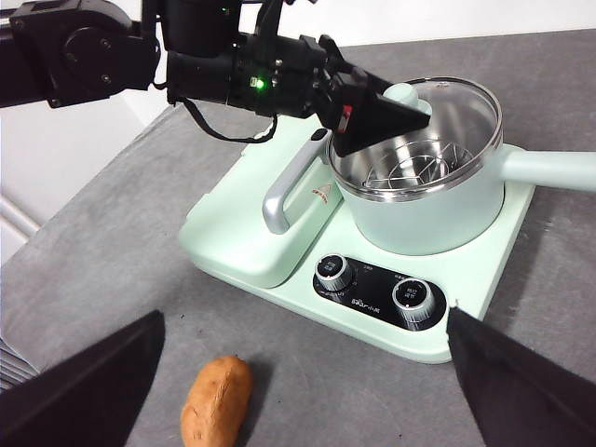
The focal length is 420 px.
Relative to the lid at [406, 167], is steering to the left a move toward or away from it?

away from

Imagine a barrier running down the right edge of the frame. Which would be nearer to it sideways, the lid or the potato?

the lid

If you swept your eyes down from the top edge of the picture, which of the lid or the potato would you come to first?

the lid

